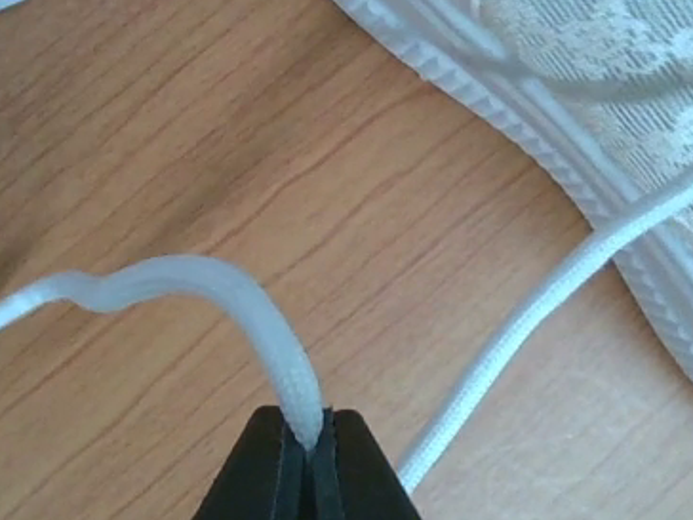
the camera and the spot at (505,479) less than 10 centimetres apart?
no
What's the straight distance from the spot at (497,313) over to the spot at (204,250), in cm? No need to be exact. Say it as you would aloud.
eight centimetres
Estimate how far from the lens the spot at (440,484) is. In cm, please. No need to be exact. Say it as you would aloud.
twenty centimetres
